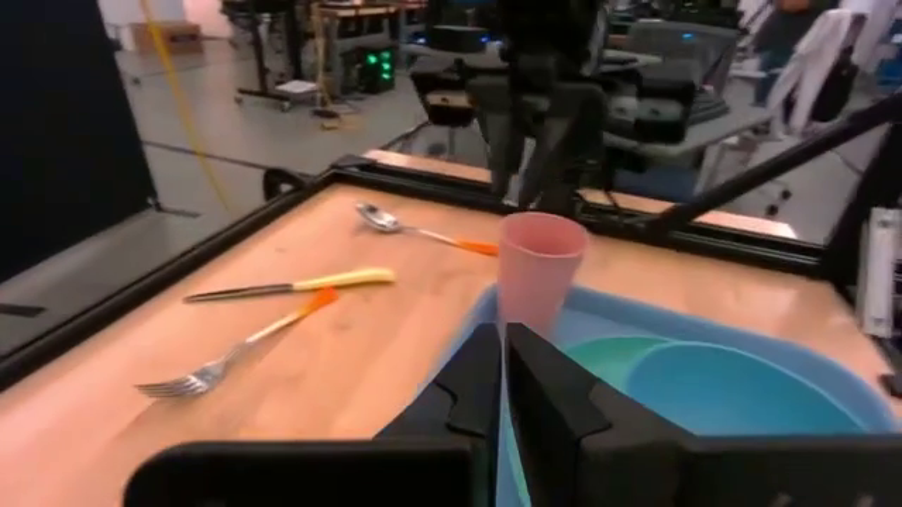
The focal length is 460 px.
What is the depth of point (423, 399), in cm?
6.9
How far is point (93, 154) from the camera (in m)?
2.040
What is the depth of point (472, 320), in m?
0.435
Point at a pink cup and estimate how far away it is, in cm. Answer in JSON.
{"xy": [543, 275], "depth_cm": 39.5}
